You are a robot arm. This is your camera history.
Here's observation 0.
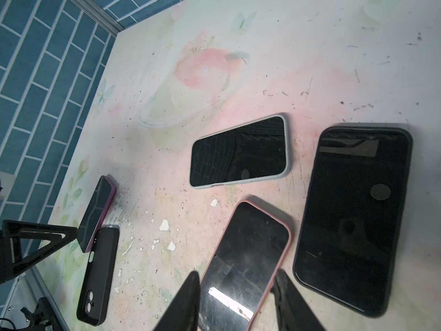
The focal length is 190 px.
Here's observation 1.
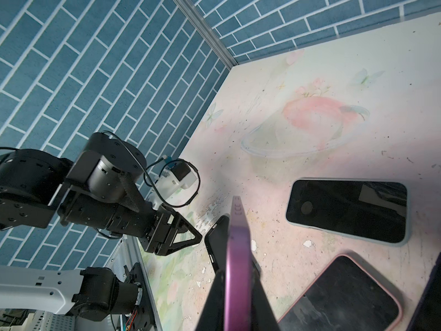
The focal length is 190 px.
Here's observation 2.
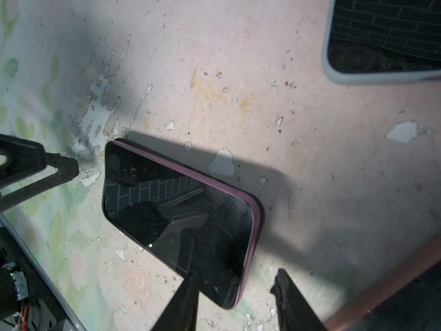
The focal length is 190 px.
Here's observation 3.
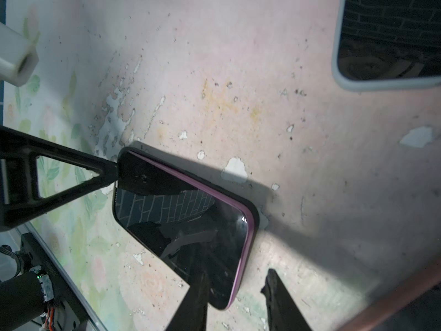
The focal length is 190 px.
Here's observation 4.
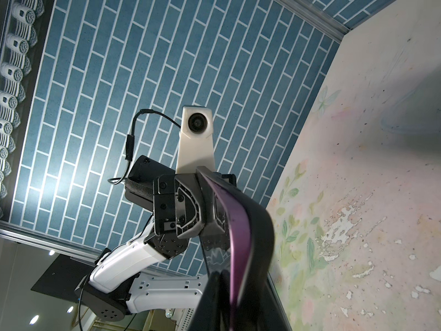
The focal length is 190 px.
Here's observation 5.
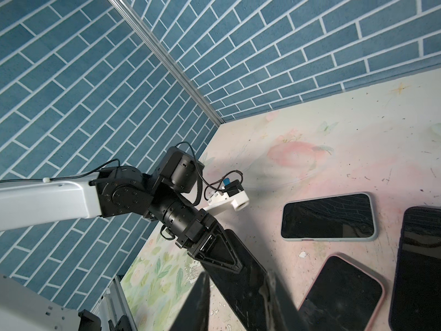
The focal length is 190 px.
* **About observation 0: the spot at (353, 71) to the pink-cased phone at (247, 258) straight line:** 227 mm
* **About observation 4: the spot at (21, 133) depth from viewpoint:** 646 mm
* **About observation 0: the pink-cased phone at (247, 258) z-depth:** 203 mm
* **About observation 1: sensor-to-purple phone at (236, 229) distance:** 68 mm
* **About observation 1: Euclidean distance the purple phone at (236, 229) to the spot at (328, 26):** 564 mm
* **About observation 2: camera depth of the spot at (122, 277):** 191 mm
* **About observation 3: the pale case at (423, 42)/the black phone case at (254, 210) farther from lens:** The black phone case
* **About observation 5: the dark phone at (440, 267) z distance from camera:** 186 mm
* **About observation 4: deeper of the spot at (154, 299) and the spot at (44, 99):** The spot at (44, 99)
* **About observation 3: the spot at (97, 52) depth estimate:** 215 mm
